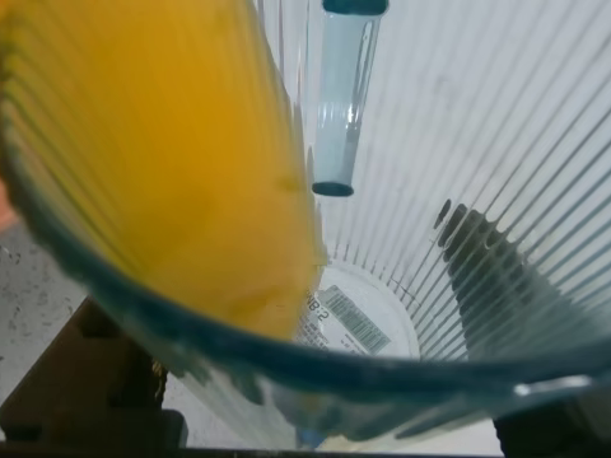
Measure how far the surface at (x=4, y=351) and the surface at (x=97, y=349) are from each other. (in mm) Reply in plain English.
I get 134 millimetres.

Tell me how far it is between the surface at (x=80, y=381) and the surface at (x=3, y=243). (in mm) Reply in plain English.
That's roughly 130 millimetres.

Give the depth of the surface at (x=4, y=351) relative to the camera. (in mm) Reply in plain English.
That's 169 millimetres.

